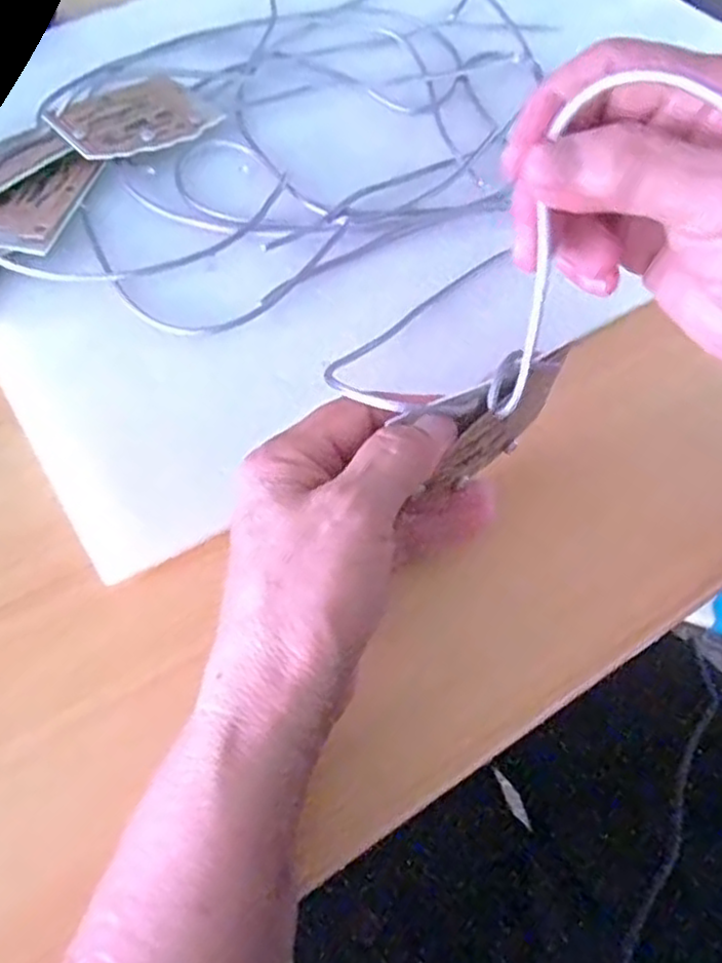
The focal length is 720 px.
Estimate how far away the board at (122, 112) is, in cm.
39.5
